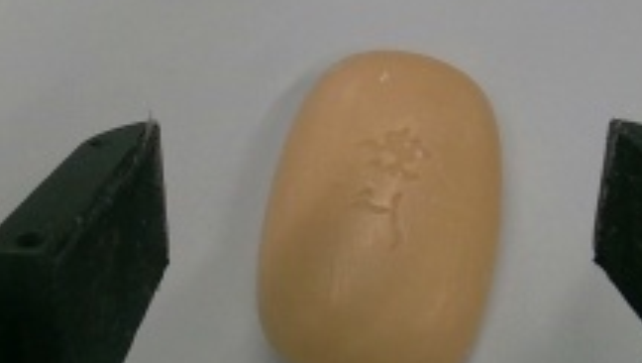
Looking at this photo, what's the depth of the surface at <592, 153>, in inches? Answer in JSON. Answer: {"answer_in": 7.5}
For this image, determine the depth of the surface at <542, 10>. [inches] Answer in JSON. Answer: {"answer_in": 8.3}
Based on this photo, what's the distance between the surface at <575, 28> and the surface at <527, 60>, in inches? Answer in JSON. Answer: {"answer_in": 0.9}
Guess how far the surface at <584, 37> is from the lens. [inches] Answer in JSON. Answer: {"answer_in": 8.1}
